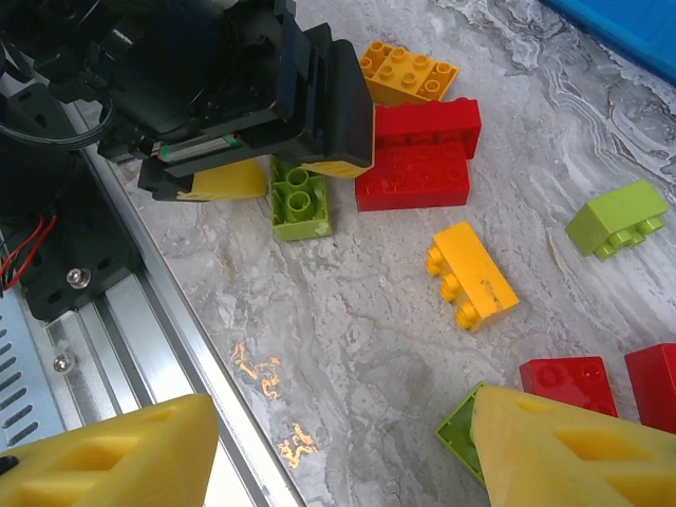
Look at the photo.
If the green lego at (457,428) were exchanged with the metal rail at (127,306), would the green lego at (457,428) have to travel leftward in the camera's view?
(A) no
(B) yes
B
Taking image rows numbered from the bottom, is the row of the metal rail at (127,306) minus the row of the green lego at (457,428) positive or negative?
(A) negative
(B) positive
B
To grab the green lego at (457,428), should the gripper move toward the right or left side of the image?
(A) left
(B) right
B
